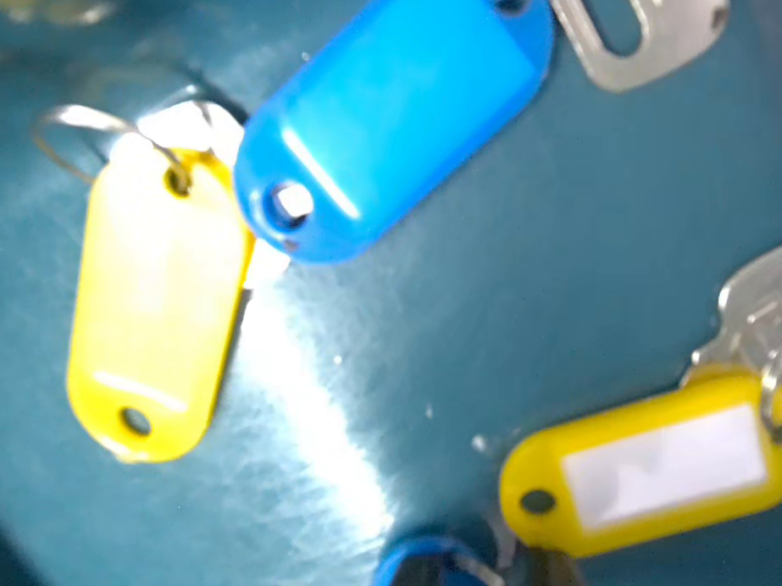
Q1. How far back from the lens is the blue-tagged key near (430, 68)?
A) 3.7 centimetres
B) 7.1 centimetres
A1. B

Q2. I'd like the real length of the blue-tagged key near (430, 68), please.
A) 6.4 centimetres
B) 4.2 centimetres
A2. B

